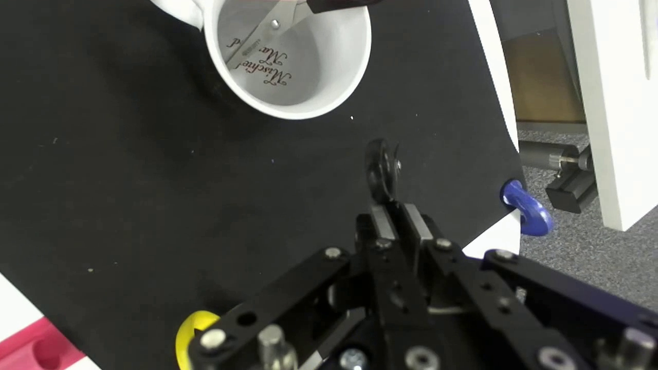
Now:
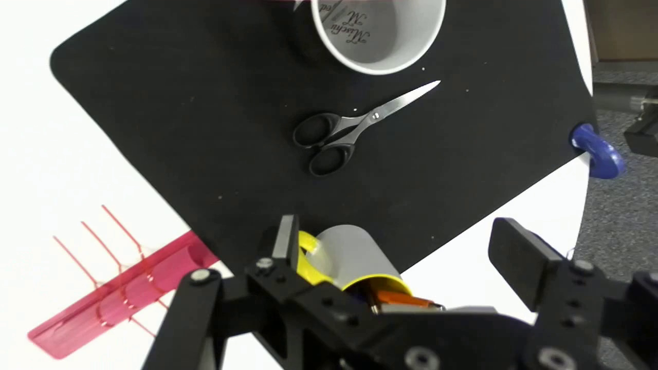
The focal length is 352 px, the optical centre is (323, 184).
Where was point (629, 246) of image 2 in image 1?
hidden
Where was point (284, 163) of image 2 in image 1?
[182, 224]
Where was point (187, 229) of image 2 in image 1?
[39, 315]
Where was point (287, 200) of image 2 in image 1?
[186, 270]
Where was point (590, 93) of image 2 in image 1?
[516, 150]
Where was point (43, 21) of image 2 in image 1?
out of view
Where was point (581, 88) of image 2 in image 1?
[508, 145]
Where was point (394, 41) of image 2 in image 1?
[316, 83]
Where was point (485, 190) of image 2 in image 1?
hidden
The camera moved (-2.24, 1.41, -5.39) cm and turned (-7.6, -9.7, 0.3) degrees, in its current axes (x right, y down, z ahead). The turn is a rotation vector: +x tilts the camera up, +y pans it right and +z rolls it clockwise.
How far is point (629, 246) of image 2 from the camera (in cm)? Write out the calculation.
In image 1: hidden, so can't triangulate
Depth ~ 154.5 cm
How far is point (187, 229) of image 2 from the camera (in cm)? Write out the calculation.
In image 1: (39, 315)
Lens distortion: small
Corrected for the turn = (39, 315) rotated by (7.6, 9.7, -0.3) degrees = (135, 254)
Parallax in x = 135 - 187 = -52 px
Pixels from centre = 135 - 323 = -188 px
Depth = (focal length * move right - pixels from centre * move ahead) / parallax = (352 * (-2.24) - (-188) * (-5.39)) / (-52) = (-788.48 - 1013.32) / (-52) = -1801.8 / (-52) = 34.6 cm
